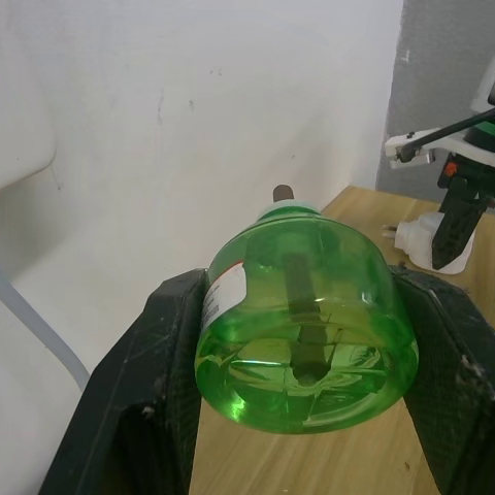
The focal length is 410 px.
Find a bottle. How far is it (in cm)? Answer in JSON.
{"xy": [307, 345], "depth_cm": 7.5}
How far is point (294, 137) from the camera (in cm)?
42.0
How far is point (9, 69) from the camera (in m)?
0.129
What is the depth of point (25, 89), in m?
0.135
